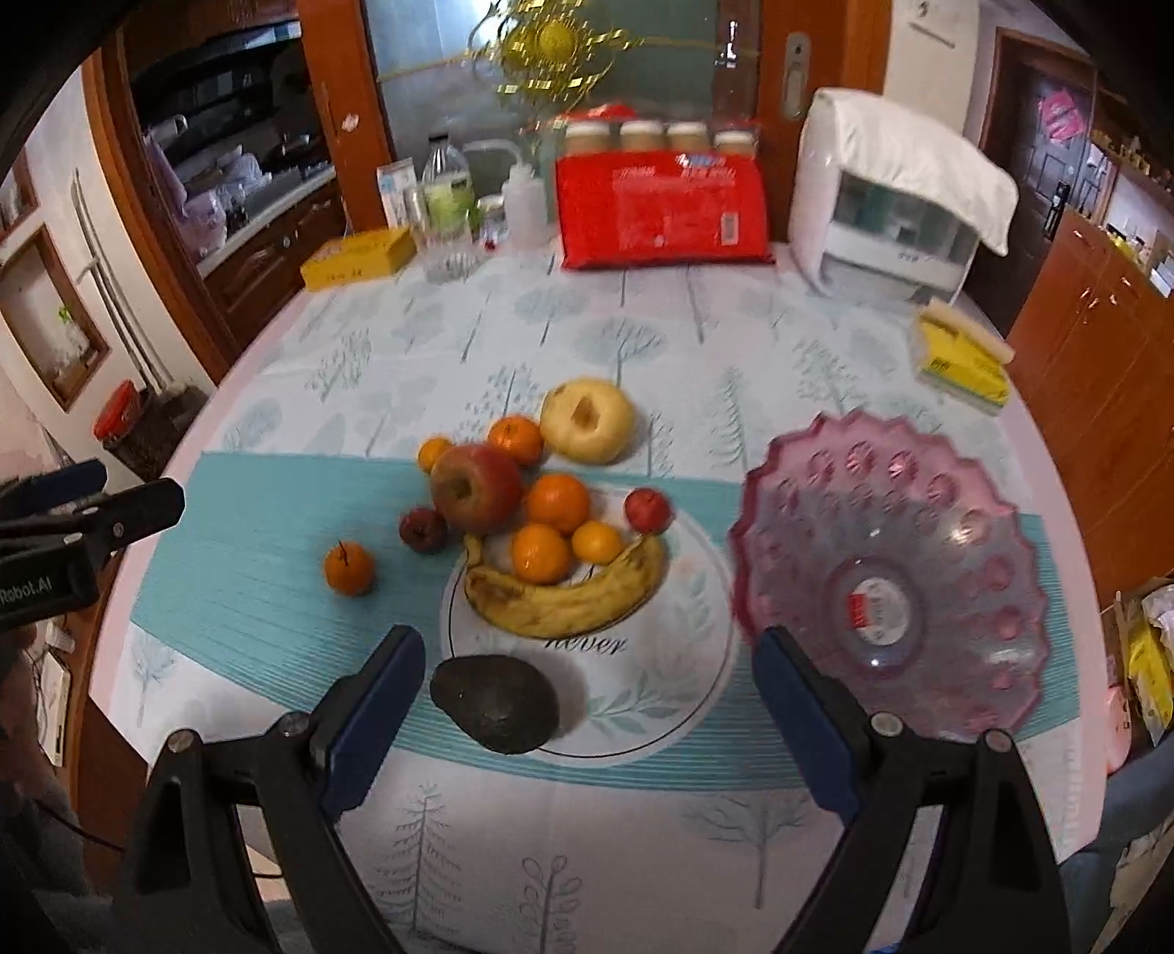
For this image, determine the depth of the big red apple. Tell me briefly. Close to 28.7 cm.
How wide does the big red apple measure? Tell me briefly. Something like 6.6 cm.
What distance is there between the yellow tissue pack at (962,359) and the dark avocado at (494,704)? Tell me briefly. Somewhere around 57.8 cm.
how far away is the red package at (661,212) from the banana at (566,599)
Tell me briefly. roughly 48.0 cm
What's the straight distance from the teal placemat at (243,588) over to the white appliance at (896,205)? Answer in a sentence. I'd say 82.7 cm.
Depth reading at the yellow pear? Answer in a sentence. It's about 33.2 cm away.
